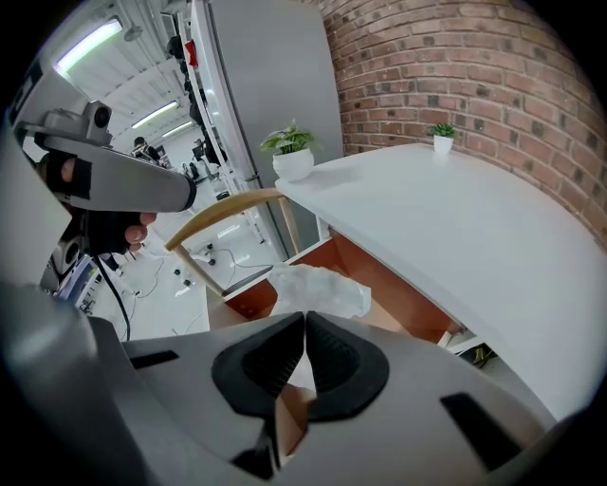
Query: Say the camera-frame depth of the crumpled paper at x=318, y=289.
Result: 12.6 cm
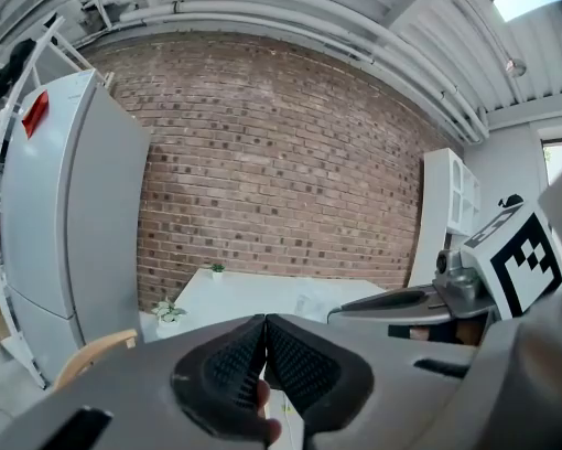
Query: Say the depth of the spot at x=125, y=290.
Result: 64.9 cm
